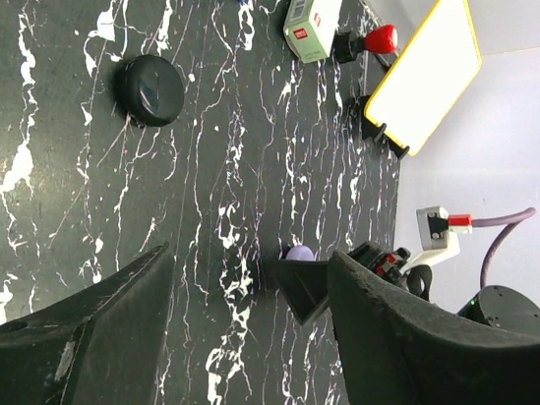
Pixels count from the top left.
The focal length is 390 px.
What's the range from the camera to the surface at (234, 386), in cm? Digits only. 37.4
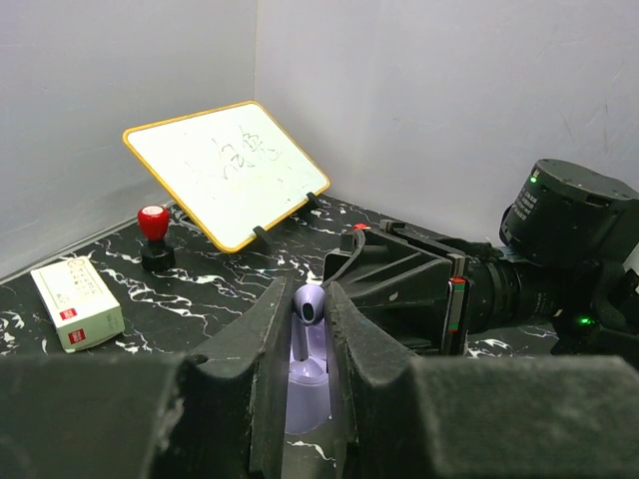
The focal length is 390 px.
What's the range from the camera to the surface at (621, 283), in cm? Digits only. 24.7
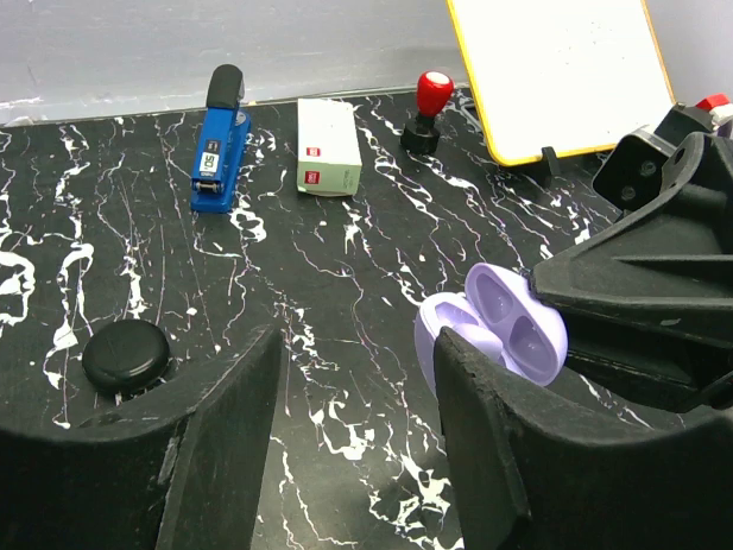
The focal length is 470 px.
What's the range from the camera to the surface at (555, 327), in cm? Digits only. 14.6
